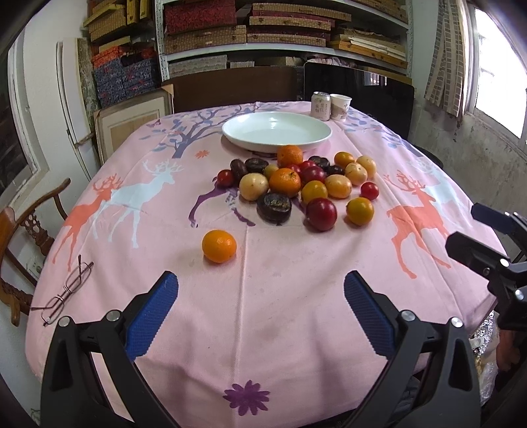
How much jaw opening does the red plum require?
About 3.9cm, judging by the image.
Which object lies further away from the lens, the table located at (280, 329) or the yellow-orange fruit?
The more distant is the yellow-orange fruit.
How far off is the yellow-orange fruit located at (359, 210) from the red plum located at (321, 214)?
I get 5.6cm.
